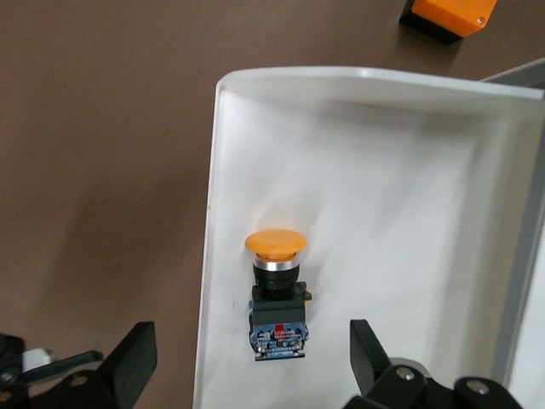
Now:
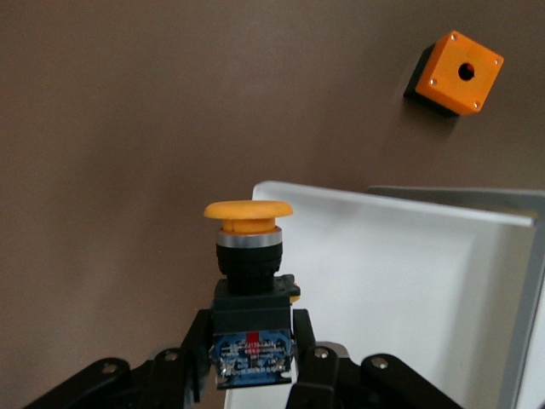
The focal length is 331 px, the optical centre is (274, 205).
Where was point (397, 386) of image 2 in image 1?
on the gripper
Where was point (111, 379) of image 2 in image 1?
on the gripper
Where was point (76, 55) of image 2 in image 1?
out of view
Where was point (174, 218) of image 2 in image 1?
[156, 165]
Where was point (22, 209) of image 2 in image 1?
out of view
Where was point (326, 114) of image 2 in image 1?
[314, 45]
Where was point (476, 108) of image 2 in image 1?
[480, 24]
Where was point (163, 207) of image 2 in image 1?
[143, 154]
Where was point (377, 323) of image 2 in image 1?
[368, 242]
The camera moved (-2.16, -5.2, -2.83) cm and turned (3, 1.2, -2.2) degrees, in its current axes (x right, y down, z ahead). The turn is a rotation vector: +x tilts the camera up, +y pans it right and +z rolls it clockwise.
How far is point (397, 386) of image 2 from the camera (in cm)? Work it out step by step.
In image 1: it moves with the camera, so can't triangulate
Depth ≈ 9.6 cm
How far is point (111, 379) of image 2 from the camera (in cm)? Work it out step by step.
In image 1: it moves with the camera, so can't triangulate
Depth ≈ 10.2 cm
